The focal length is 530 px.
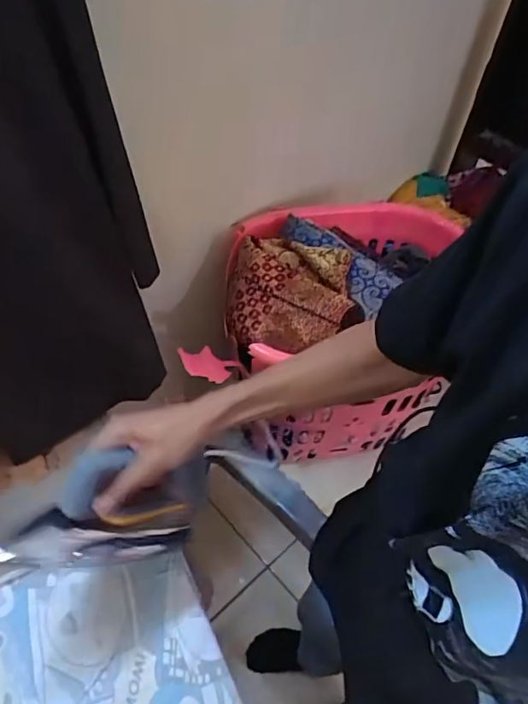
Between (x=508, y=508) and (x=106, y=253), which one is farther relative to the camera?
(x=106, y=253)

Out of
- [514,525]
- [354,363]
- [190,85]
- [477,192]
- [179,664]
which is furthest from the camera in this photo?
[477,192]

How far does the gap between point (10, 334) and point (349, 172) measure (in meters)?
0.793

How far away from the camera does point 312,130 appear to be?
0.908 meters

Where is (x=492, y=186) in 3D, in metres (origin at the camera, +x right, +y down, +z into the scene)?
(0.506, -0.366, 1.177)

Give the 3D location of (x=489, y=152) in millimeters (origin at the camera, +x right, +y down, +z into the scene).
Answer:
(500, -443, 1179)

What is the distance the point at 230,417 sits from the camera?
52.4 centimetres

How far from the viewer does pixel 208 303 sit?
97.0cm

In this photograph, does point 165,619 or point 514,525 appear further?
point 165,619

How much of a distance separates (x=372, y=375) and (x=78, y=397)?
1.242 ft

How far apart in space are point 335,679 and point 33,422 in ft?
3.528

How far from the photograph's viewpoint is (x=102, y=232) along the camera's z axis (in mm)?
650

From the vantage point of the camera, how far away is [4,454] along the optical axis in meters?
0.692

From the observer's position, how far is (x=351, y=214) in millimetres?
941

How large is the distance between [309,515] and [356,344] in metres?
0.646

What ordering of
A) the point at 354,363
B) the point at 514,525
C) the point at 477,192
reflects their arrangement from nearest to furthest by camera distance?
1. the point at 514,525
2. the point at 354,363
3. the point at 477,192

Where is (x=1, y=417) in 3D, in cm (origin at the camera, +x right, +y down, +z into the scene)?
(-30.8, 7.7, 62.3)

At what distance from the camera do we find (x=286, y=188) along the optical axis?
106.0cm

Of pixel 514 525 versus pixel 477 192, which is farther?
pixel 477 192

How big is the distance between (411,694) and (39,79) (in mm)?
674

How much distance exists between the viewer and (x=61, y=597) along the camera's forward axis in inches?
23.95

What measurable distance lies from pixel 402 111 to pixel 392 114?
3.0 centimetres

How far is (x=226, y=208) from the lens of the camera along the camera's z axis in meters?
1.048
